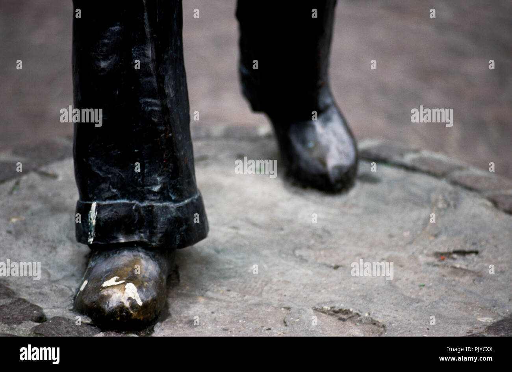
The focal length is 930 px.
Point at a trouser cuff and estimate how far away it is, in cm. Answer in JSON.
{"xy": [141, 223], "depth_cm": 117.1}
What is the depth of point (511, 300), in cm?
121.6
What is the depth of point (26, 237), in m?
1.328
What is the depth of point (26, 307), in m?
1.147
